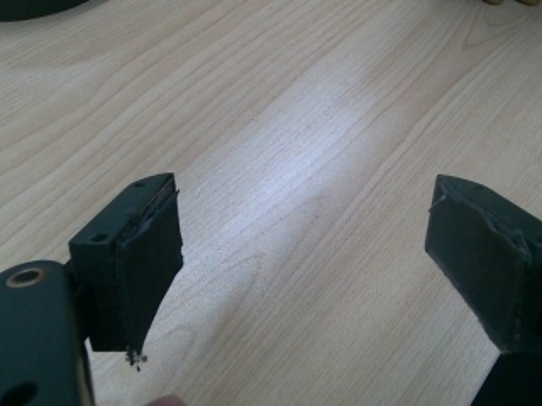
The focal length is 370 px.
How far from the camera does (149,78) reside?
20.1 cm

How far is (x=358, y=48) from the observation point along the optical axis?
0.216 metres

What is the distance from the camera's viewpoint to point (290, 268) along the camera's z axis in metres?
0.162

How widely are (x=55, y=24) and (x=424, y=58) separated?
0.217 meters

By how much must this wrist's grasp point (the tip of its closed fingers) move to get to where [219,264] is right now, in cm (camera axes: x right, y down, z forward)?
(-3.0, 3.2, 5.4)

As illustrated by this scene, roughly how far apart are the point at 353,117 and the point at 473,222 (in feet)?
0.405

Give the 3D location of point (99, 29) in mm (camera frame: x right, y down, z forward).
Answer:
(-99, -101, 214)

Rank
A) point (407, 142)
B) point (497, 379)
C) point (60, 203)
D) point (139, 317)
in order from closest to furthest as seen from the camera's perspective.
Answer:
1. point (139, 317)
2. point (497, 379)
3. point (60, 203)
4. point (407, 142)

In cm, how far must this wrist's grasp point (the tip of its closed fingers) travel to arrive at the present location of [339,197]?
7.4

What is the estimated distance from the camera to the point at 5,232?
6.45 inches

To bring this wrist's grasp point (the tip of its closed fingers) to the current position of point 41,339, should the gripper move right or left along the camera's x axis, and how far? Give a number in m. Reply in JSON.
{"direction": "left", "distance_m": 0.044}

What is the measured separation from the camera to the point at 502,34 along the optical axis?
0.226 meters

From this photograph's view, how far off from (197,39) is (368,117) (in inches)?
4.26

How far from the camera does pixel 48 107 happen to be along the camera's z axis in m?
0.191

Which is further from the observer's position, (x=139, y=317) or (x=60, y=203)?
(x=60, y=203)

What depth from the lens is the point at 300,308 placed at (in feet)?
0.509

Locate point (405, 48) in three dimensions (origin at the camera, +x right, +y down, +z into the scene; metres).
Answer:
(0.081, -0.093, 0.218)

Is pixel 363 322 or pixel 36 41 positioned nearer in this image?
pixel 363 322

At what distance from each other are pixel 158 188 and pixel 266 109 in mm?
111

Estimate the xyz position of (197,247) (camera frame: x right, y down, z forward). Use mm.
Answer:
(-33, 20, 164)

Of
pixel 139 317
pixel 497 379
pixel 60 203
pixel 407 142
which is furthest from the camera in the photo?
pixel 407 142

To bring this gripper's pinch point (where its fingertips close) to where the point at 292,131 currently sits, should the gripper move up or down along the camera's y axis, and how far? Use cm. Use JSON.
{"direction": "up", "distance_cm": 3.3}

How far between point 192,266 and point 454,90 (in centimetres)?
17.3

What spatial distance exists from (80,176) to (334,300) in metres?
0.131

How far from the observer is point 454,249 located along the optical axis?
92 millimetres

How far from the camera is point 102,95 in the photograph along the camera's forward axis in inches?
7.70
